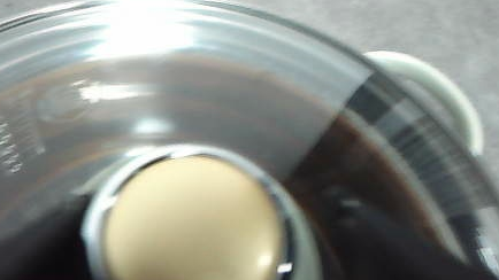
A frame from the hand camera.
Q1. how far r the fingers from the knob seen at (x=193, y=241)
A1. roughly 2.2 centimetres

